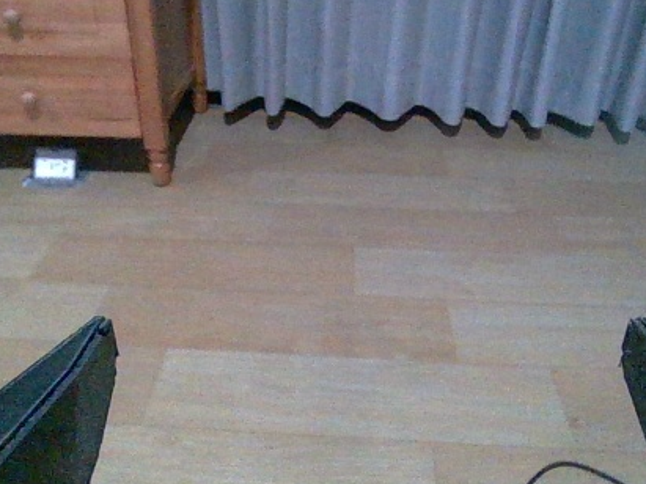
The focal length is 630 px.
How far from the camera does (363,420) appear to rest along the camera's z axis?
0.768 metres

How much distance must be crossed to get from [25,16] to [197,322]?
0.567 meters

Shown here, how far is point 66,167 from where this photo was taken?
3.973ft

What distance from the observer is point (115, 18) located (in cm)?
96.8

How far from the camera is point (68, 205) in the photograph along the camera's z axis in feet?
3.752

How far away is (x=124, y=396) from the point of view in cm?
78.8

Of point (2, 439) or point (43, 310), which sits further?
point (43, 310)

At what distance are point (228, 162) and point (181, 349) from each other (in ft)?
1.700

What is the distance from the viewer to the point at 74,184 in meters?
1.202

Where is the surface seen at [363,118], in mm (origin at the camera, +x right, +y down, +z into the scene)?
(95, -290, 1458)

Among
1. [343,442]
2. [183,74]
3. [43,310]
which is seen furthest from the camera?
[183,74]

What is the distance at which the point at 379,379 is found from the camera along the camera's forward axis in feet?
2.704

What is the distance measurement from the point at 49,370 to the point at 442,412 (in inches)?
29.26

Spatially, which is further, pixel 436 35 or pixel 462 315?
pixel 436 35

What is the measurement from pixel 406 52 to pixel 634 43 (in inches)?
18.29

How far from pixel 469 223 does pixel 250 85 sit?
57.9 centimetres

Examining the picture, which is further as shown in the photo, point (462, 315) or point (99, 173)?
point (99, 173)

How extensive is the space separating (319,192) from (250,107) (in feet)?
1.399

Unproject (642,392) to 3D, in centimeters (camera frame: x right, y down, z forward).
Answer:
(4.9, 2.3, 9.8)

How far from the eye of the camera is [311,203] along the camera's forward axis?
45.58 inches

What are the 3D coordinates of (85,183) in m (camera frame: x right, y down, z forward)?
(-0.463, -0.115, 1.207)

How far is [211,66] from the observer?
1.365 metres

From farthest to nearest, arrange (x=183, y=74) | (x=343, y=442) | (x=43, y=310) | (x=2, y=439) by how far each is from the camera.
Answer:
(x=183, y=74) → (x=43, y=310) → (x=343, y=442) → (x=2, y=439)
